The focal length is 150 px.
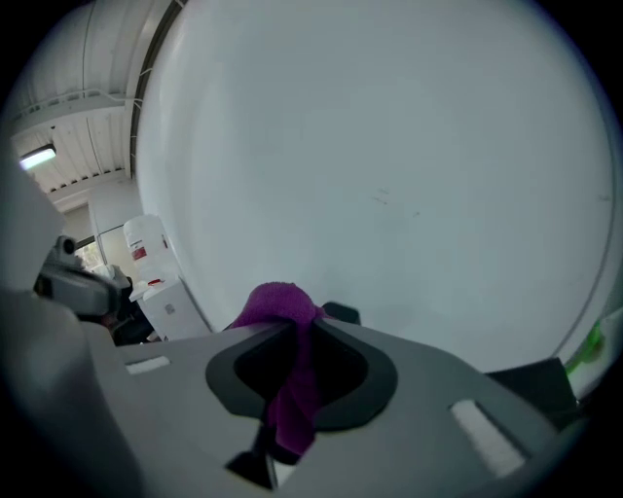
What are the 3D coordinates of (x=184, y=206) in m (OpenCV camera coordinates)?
(-0.389, -0.123, 0.358)

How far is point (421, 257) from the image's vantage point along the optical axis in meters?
0.121

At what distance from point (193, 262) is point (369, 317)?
1.977ft

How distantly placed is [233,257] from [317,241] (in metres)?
0.210

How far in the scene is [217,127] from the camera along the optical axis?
0.602 feet

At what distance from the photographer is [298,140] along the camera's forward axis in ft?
0.445

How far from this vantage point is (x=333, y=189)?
14.0 cm

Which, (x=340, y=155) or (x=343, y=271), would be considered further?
(x=343, y=271)

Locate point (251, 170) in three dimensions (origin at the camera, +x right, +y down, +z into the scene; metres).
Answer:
(-0.083, -0.106, 0.182)

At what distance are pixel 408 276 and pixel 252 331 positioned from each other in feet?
0.483

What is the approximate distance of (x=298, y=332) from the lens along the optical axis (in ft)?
0.316

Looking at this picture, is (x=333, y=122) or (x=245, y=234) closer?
(x=333, y=122)

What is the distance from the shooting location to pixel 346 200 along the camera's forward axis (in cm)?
13.8

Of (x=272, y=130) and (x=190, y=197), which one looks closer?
(x=272, y=130)

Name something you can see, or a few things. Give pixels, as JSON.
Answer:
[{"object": "cloth", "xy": [279, 304]}]

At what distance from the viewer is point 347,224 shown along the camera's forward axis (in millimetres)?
147

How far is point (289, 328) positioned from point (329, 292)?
105 millimetres

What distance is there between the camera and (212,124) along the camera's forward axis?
0.187 m
